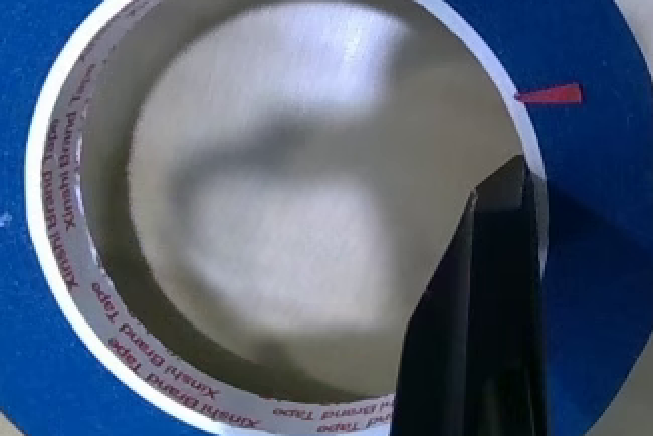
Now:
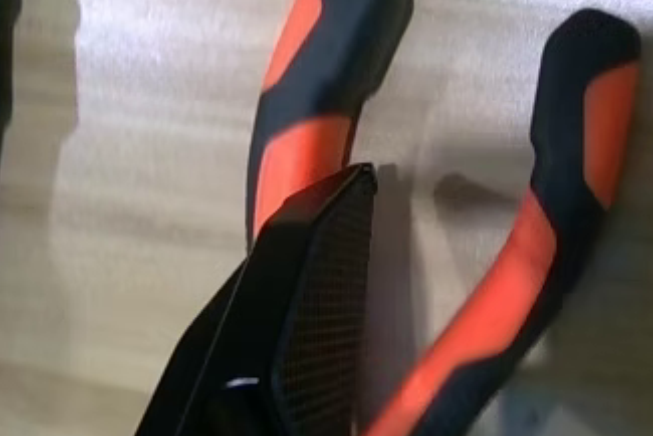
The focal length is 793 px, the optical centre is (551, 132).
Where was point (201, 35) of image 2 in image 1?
out of view
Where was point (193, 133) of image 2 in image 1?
out of view
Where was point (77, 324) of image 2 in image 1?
out of view
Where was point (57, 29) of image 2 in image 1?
out of view
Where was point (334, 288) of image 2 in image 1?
on the gripper
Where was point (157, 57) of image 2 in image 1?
out of view
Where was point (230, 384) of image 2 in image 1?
on the gripper
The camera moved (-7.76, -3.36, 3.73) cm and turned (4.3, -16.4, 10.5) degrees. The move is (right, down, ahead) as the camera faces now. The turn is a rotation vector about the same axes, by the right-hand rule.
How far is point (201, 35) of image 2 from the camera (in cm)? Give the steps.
In image 1: out of view, so can't triangulate
Depth by eye ≈ 14.7 cm
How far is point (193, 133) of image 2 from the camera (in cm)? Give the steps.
In image 1: out of view, so can't triangulate
Depth by eye ≈ 14.7 cm
